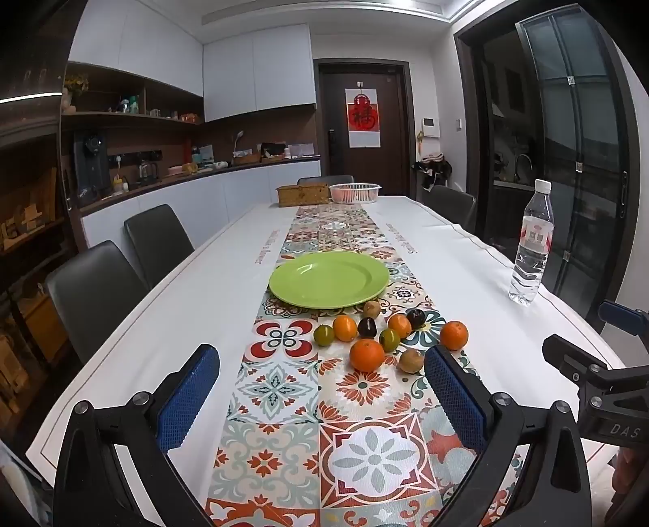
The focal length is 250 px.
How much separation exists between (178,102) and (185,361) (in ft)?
7.527

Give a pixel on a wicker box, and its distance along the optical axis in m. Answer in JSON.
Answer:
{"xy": [302, 193], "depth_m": 1.188}

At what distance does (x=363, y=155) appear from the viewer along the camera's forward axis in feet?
7.782

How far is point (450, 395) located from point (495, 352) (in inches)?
10.65

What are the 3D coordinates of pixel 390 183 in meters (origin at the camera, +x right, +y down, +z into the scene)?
(0.737, -0.991, 2.495)

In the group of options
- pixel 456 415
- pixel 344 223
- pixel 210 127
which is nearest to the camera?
pixel 456 415

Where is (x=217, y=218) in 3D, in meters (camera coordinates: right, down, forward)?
(-0.856, -0.466, 1.893)

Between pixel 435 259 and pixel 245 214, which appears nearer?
pixel 435 259

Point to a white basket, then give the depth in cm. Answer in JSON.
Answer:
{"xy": [355, 191], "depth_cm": 115.4}

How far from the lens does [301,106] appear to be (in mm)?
1794

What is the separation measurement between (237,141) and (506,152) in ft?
9.627

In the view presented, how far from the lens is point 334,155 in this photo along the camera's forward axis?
237.9 cm

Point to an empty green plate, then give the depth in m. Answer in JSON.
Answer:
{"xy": [328, 279], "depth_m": 0.476}

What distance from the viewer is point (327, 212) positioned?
40.36 inches

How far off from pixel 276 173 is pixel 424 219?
1.558 meters

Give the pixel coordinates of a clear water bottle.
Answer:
[531,243]

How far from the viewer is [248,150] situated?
7.033 ft

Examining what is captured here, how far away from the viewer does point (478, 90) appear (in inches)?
51.75

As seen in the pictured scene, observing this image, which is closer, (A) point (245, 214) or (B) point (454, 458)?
(B) point (454, 458)

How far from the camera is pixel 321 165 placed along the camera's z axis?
2046 mm

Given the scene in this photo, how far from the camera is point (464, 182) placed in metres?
1.804
